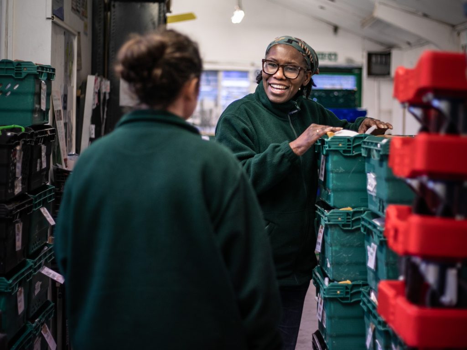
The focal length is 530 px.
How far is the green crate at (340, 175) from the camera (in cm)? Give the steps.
Opposite edges: (343, 136), (343, 208)
Physical size ≈ 35.6 cm
Size in the image = 208 − 136 = 72 px
Distance from the camera = focal length × physical size ÷ size in the image = 530 × 35.6 ÷ 72 = 262.1 cm
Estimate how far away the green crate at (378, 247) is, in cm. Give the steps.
Opposite edges: (366, 210), (376, 292)
Physical size ≈ 35.3 cm
Size in the image = √((376 − 366)² + (292 − 210)²) = 83 px
Distance from the camera = focal length × physical size ÷ size in the image = 530 × 35.3 ÷ 83 = 225.4 cm
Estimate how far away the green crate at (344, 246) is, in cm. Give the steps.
Opposite edges: (342, 208), (341, 281)
Physical size ≈ 36.3 cm
Size in the image = √((342 − 341)² + (281 − 208)²) = 73 px
Distance from the camera = focal length × physical size ÷ size in the image = 530 × 36.3 ÷ 73 = 263.5 cm
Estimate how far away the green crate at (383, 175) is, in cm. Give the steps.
Opposite edges: (374, 136), (384, 215)
Physical size ≈ 34.0 cm
Size in the image = √((384 − 374)² + (215 − 136)²) = 80 px
Distance from the camera = focal length × physical size ÷ size in the image = 530 × 34.0 ÷ 80 = 225.2 cm
